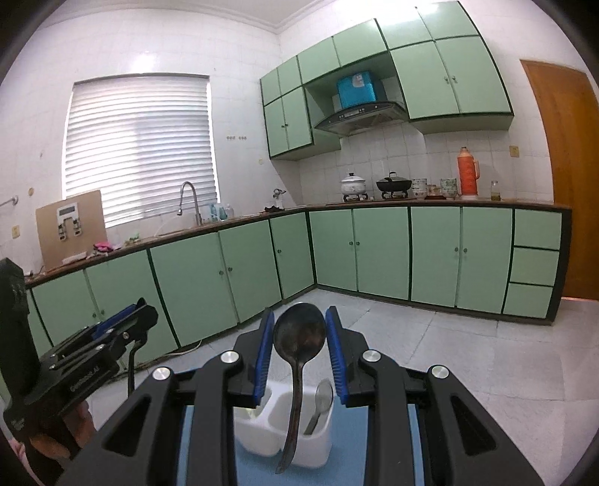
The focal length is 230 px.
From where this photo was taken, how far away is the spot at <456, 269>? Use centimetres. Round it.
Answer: Roughly 128 centimetres
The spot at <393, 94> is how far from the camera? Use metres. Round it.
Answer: Roughly 1.67 metres
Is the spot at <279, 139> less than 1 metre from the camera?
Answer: No
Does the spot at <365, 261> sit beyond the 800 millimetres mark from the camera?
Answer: Yes
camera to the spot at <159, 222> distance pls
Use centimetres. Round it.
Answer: Roughly 166 centimetres
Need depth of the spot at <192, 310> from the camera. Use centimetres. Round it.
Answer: Roughly 139 centimetres
